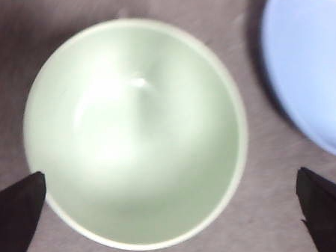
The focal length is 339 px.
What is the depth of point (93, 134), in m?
0.240
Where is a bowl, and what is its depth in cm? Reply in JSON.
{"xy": [133, 134], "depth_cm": 25.3}
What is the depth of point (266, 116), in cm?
30.3
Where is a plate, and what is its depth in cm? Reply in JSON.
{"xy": [335, 61], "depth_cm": 34.5}
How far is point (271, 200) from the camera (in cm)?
28.9
